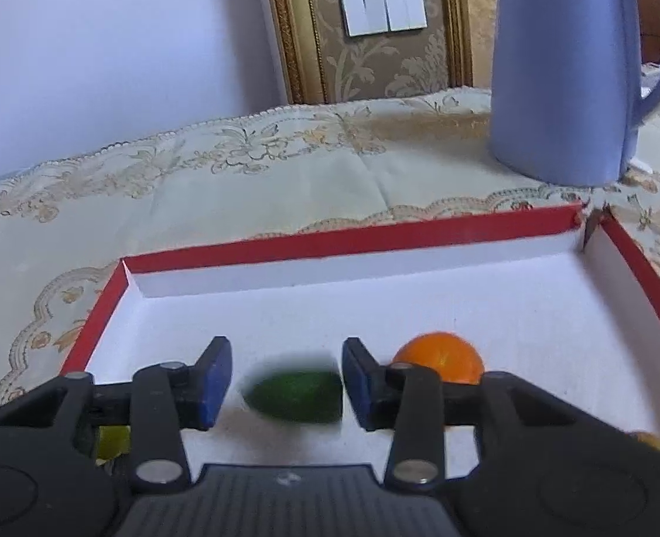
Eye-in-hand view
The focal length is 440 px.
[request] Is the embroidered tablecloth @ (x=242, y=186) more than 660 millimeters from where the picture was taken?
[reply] Nope.
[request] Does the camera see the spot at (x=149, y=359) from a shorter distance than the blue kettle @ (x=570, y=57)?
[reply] Yep.
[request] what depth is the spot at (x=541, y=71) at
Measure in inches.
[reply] 12.0 inches.
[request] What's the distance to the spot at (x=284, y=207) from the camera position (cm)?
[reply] 36.1 centimeters.
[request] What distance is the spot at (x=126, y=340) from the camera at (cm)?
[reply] 25.0 centimeters.
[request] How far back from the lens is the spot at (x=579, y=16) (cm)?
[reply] 25.9 centimeters.
